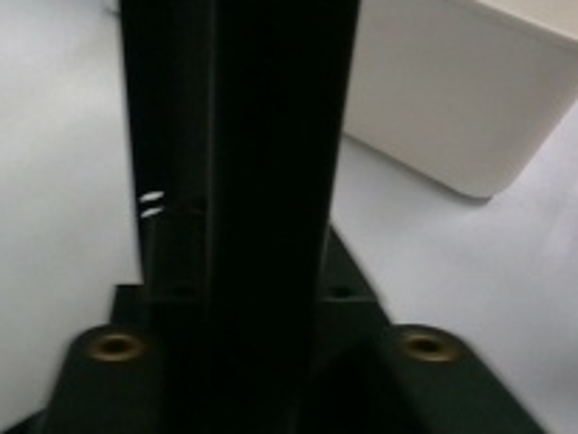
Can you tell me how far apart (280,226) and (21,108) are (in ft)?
0.920

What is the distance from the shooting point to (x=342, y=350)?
3.21 inches

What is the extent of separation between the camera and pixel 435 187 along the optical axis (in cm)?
33.3

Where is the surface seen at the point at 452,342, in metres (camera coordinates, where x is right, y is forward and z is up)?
(0.020, 0.080, -0.016)

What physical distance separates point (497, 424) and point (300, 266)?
0.025m

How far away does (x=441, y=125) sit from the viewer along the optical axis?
30.9 centimetres

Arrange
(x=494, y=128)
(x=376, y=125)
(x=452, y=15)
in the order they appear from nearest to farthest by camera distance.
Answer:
(x=452, y=15) → (x=494, y=128) → (x=376, y=125)

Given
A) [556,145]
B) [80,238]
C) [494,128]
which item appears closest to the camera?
[80,238]

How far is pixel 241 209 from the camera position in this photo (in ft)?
0.203

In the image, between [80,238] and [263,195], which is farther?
[80,238]

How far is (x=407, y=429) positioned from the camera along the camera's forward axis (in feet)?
0.220

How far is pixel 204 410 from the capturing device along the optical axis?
3.02 inches

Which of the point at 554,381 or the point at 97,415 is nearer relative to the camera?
the point at 97,415

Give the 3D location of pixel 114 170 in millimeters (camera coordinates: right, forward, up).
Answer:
(-84, 285, 22)

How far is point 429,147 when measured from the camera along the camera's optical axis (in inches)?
12.59

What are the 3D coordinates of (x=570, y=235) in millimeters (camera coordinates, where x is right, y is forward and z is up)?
(136, 330, -9)

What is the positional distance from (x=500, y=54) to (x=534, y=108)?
0.029 m

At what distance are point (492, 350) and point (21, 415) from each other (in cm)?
18.6

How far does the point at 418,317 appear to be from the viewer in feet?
0.883

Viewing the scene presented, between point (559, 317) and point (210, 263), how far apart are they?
0.257 metres

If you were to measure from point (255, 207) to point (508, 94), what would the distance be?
9.75 inches

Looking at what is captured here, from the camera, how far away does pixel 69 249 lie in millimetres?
247
